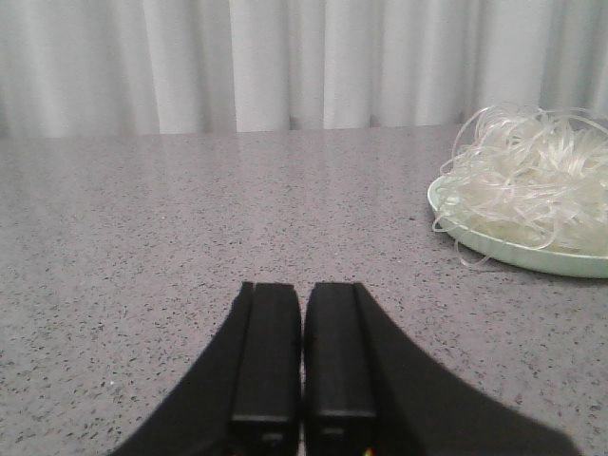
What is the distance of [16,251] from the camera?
35.8 centimetres

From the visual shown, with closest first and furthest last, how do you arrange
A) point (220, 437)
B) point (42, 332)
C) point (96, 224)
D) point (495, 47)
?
point (220, 437) < point (42, 332) < point (96, 224) < point (495, 47)

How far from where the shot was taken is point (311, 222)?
38.6cm

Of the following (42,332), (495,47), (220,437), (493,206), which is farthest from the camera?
(495,47)

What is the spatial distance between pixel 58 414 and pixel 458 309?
20.8cm

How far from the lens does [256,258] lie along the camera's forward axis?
0.332 metres

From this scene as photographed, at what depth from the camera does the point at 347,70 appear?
26.43 inches

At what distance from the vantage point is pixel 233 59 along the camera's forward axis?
66.4 centimetres

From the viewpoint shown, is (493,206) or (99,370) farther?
(493,206)

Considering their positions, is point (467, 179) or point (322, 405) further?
point (467, 179)

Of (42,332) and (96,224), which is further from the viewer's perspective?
(96,224)

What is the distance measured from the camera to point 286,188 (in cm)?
46.6

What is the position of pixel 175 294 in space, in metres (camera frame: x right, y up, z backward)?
(-0.081, -0.055, -0.292)

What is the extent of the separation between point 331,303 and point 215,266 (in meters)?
0.229

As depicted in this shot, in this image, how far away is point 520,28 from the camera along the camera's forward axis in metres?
0.653

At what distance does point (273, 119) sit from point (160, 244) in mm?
388

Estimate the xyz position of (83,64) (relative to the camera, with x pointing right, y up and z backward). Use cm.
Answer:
(-32.3, 20.8, -68.5)

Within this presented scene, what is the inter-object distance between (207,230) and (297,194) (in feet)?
0.341

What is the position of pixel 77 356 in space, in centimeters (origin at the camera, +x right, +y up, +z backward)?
(-11.7, -7.7, -24.3)

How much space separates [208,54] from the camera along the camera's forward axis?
69.7 cm

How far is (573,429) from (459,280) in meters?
0.114

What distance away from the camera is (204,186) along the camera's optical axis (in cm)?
47.8

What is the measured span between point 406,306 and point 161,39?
1.790 feet
